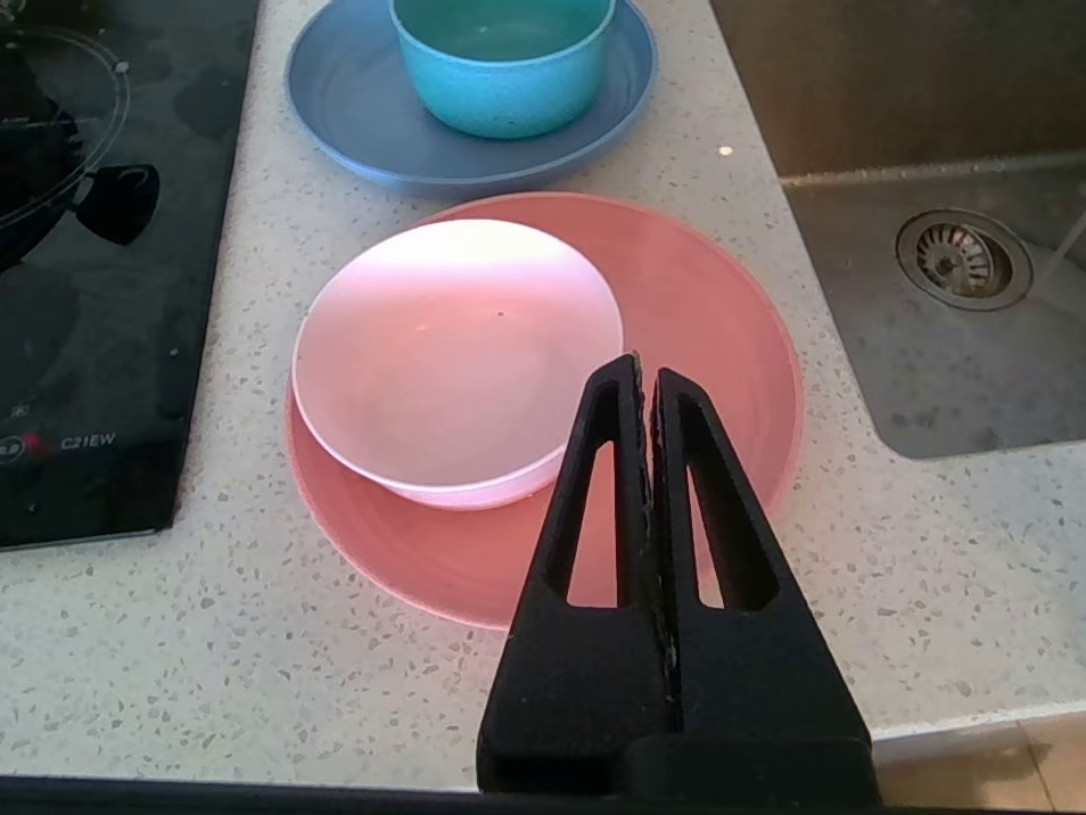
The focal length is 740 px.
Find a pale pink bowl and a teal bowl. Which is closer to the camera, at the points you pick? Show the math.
Pale pink bowl: pixel (459, 331), depth ~ 32.9 cm
Teal bowl: pixel (459, 35), depth ~ 43.7 cm
Depths: 32.9 < 43.7
Answer: pale pink bowl
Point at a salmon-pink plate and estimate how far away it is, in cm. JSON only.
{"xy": [439, 556], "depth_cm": 28.6}
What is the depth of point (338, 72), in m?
0.421
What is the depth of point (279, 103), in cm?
42.6
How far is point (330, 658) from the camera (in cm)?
27.9
